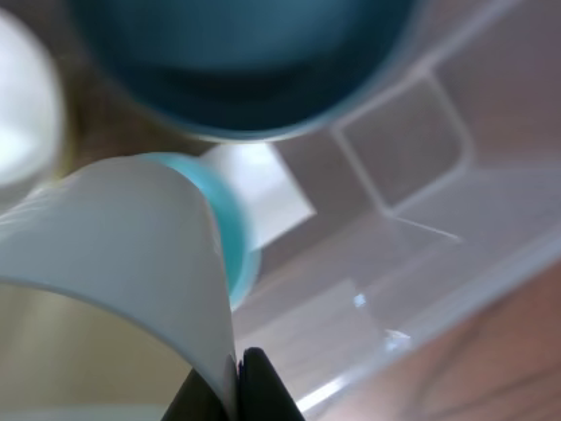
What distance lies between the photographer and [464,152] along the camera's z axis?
1.026 feet

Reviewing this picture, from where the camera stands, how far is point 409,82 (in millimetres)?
306

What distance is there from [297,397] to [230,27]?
241 mm

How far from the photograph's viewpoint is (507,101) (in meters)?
0.319

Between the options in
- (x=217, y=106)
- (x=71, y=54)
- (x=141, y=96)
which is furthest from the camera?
(x=71, y=54)

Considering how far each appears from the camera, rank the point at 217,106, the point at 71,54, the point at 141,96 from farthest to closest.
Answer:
1. the point at 71,54
2. the point at 217,106
3. the point at 141,96

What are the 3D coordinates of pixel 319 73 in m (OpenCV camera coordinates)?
(0.021, -0.076, 0.249)

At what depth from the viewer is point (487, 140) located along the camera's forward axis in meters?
0.316

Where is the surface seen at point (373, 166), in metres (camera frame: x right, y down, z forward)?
(0.060, -0.029, 0.302)

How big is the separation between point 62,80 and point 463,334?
1.042ft

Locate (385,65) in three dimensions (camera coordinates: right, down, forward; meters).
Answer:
(0.046, -0.065, 0.204)

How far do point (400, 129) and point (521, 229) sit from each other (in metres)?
0.109

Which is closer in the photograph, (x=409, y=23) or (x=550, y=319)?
(x=409, y=23)

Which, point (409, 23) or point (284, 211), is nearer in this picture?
point (409, 23)

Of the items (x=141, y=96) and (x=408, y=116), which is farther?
(x=408, y=116)

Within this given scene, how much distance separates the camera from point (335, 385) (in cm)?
29.9

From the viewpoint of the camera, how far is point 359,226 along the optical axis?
0.301m

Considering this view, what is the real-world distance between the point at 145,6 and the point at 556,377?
0.362 m

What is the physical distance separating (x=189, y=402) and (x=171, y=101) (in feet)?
0.589

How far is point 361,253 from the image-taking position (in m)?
0.301

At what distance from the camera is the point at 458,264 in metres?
0.313

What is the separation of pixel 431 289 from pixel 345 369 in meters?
0.079

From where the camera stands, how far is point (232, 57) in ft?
0.855
